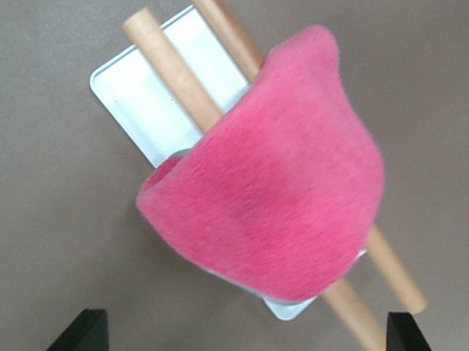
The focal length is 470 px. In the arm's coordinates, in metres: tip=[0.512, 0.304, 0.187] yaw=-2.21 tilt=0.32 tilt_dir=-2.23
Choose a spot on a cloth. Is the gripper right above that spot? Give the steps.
Cloth: pixel (268, 182)
Going straight down, the gripper lands at: (211, 254)
Gap right in the image: about 0.026 m
Gap up in the image: about 0.038 m
Image right, in the arm's axes = (cos(yaw), sin(yaw)) = (cos(-2.21), sin(-2.21)) = (-0.597, -0.803)
Image up, in the arm's axes = (-sin(yaw), cos(yaw)) = (0.803, -0.597)
Move = gap right * image right + gap up * image up = 0.026 * (-0.597, -0.803) + 0.038 * (0.803, -0.597) = (0.015, -0.044) m
Target = tip + move = (0.512, 0.304) + (0.015, -0.044) = (0.527, 0.260) m
Distance to move = sqrt(0.015^2 + (-0.044)^2) = 0.046 m
Lined up (within 0.02 m)? 0.046 >= 0.02, so no
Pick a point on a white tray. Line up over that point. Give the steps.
White tray: pixel (135, 95)
Going straight down, the gripper lands at: (211, 254)
Gap right in the image: about -0.030 m
Gap up in the image: about 0.081 m
Image right, in the arm's axes = (cos(yaw), sin(yaw)) = (cos(-2.21), sin(-2.21)) = (-0.597, -0.803)
Image up, in the arm's axes = (-sin(yaw), cos(yaw)) = (0.803, -0.597)
Move = gap right * image right + gap up * image up = -0.030 * (-0.597, -0.803) + 0.081 * (0.803, -0.597) = (0.083, -0.024) m
Target = tip + move = (0.512, 0.304) + (0.083, -0.024) = (0.595, 0.280) m
Distance to move = sqrt(0.083^2 + (-0.024)^2) = 0.086 m
Lined up before moving (within 0.02 m)? 0.086 >= 0.02, so no
